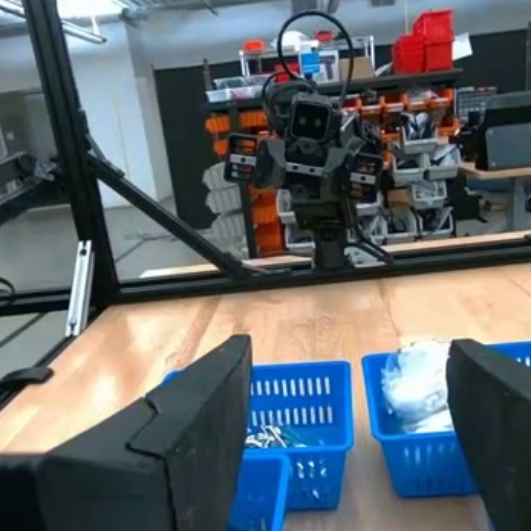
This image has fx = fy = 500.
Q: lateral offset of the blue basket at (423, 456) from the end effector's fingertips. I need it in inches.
right: 2.6

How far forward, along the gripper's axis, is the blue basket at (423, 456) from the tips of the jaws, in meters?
0.149

